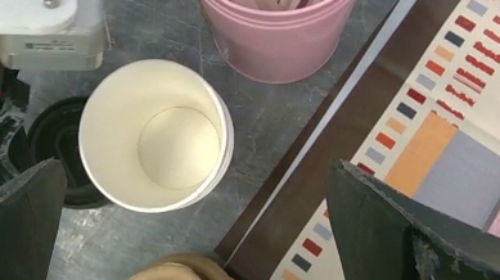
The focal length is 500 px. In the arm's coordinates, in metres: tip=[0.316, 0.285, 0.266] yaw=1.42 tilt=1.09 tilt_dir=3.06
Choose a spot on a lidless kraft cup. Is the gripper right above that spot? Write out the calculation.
Lidless kraft cup: at (156, 134)
Going straight down, the gripper lands at: (238, 200)
Error right in the picture: about -0.059 m
Error up in the picture: about 0.048 m
Picture right, in the arm's axes = (cos(yaw), sin(yaw)) = (cos(1.42), sin(1.42)) = (0.150, 0.989)
Picture up, in the arm's axes = (-sin(yaw), cos(yaw)) = (-0.989, 0.150)
Move = error right * picture right + error up * picture up = -0.059 * (0.150, 0.989) + 0.048 * (-0.989, 0.150) = (-0.056, -0.051) m
Goal = tip + move = (0.316, 0.285) + (-0.056, -0.051) = (0.260, 0.234) m
Distance to move = sqrt((-0.056)^2 + (-0.051)^2) = 0.076 m
Lined up (within 0.02 m)? 0.076 >= 0.02, so no
